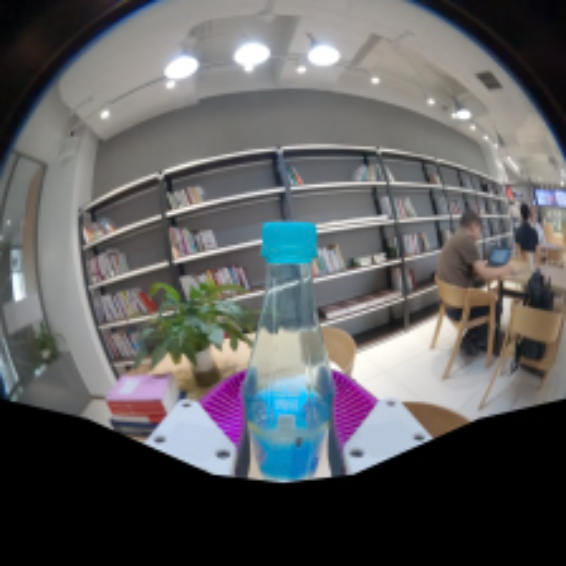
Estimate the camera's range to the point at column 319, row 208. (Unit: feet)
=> 7.0 feet
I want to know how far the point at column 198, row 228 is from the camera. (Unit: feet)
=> 6.4 feet
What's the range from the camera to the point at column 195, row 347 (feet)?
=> 2.1 feet
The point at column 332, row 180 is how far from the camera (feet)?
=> 7.0 feet
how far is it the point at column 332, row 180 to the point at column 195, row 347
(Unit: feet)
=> 7.0 feet
